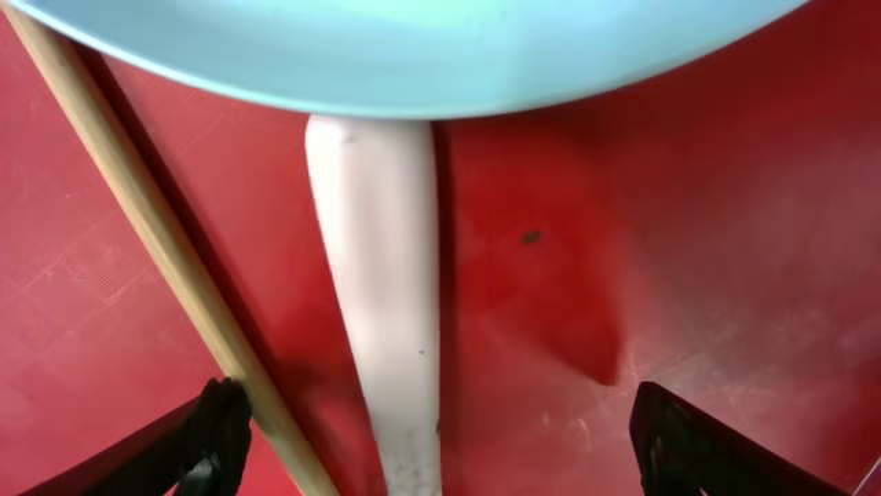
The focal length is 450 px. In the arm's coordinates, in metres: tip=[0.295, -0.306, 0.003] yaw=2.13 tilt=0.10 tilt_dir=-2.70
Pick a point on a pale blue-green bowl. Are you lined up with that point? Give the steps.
Pale blue-green bowl: pixel (410, 59)
Spot straight below the gripper: (436, 399)
Offset right in the image ≈ -0.004 m
Offset up in the image ≈ 0.069 m
Image right, in the arm's axes = (cos(yaw), sin(yaw)) = (cos(2.13), sin(2.13)) = (-0.531, 0.848)
Image up, in the arm's axes = (-sin(yaw), cos(yaw)) = (-0.848, -0.531)
Move = offset right * image right + offset up * image up = -0.004 * (-0.531, 0.848) + 0.069 * (-0.848, -0.531) = (-0.056, -0.040) m
Goal = tip + move = (0.295, -0.306) + (-0.056, -0.040) = (0.239, -0.346) m
Length of the move = sqrt((-0.056)^2 + (-0.040)^2) = 0.069 m
Lined up (within 0.02 m)? 0.069 >= 0.02, so no
